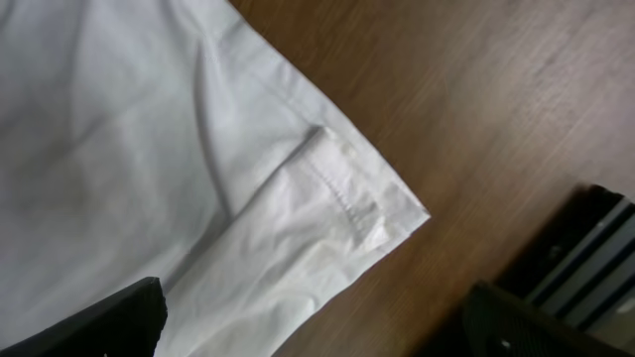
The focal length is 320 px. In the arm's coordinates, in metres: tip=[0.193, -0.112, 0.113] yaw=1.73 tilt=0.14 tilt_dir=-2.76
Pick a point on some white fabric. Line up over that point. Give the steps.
White fabric: pixel (177, 144)
Where the gripper would land: (321, 175)
Error right in the image ≈ -0.095 m
Error up in the image ≈ 0.020 m
Image right, in the arm's axes = (cos(yaw), sin(yaw)) = (cos(1.73), sin(1.73)) = (-0.159, 0.987)
Image up, in the arm's axes = (-sin(yaw), cos(yaw)) = (-0.987, -0.159)
Move = error right × image right + error up × image up = -0.095 × (-0.159, 0.987) + 0.020 × (-0.987, -0.159) = (-0.005, -0.097) m
Goal = tip + move = (0.193, -0.112) + (-0.005, -0.097) = (0.188, -0.209) m
Length of the move = √((-0.005)² + (-0.097)²) = 0.097 m
Lined up to begin with (within 0.02 m)? 0.097 ≥ 0.02, so no
